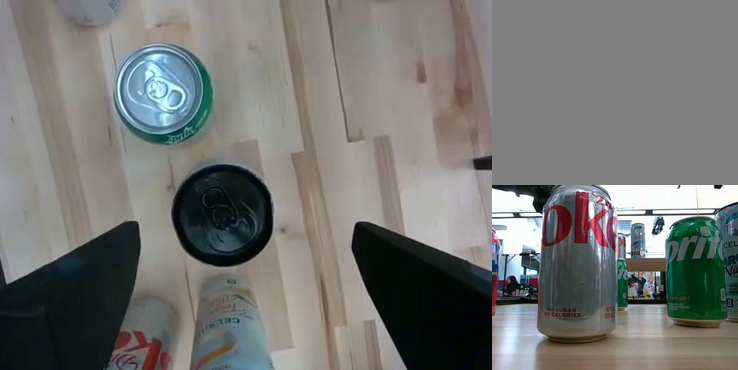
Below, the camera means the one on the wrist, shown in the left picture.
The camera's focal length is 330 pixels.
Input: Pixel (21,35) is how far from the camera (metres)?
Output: 0.300 m.
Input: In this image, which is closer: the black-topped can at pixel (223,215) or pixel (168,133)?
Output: The black-topped can at pixel (223,215).
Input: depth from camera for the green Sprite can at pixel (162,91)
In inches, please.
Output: 7.9 in.
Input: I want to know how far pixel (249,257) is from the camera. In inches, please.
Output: 7.0 in.
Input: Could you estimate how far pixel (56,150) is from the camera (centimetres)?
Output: 31.2 cm.
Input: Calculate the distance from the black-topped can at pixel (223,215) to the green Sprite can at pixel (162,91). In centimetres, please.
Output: 8.7 cm.
